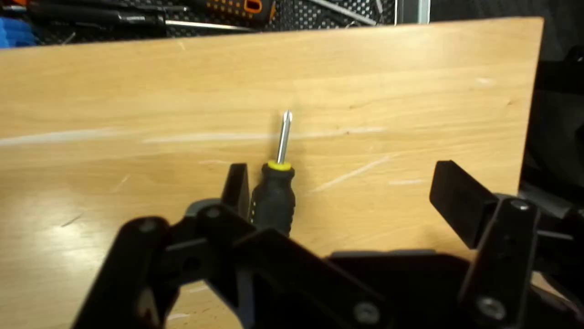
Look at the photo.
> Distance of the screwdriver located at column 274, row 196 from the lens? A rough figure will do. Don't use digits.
Twenty-five centimetres.
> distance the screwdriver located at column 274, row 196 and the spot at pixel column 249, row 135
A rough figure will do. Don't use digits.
Five centimetres.
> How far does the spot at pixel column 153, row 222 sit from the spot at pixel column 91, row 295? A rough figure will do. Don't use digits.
Three centimetres.
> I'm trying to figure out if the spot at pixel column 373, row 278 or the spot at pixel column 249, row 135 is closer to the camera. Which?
The spot at pixel column 373, row 278.
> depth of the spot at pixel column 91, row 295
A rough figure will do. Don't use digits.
Eight centimetres.
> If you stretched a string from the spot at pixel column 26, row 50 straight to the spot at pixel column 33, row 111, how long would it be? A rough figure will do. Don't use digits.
Four centimetres.
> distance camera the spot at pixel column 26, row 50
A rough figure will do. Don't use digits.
Twenty-two centimetres.
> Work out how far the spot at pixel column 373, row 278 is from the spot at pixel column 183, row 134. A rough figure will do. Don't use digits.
Twenty centimetres.
